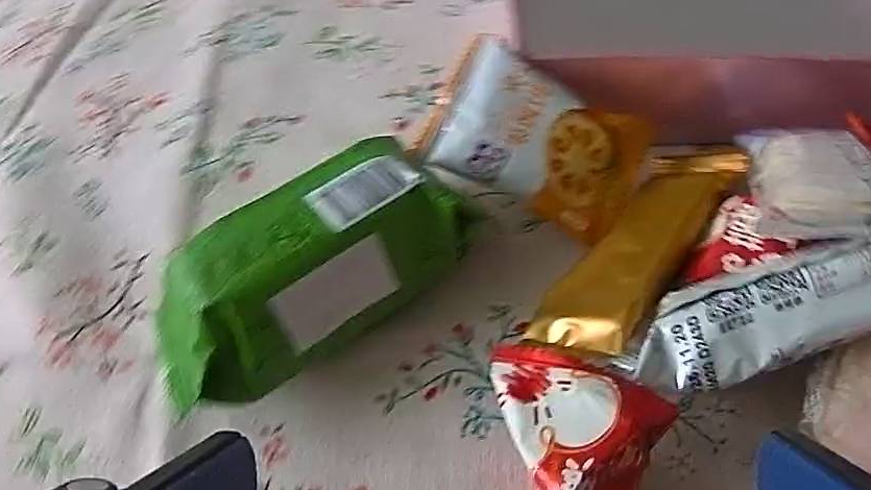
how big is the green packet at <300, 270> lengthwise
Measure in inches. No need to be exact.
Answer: 4 in or so.
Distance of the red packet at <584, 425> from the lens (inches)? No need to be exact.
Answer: Depth: 7 in.
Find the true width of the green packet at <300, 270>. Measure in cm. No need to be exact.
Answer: I'd put it at 5 cm.
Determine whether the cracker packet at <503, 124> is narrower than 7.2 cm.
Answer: Yes
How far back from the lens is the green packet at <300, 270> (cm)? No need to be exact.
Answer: It's 22 cm away.
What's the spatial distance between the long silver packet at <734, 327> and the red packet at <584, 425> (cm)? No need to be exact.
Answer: My estimate is 5 cm.
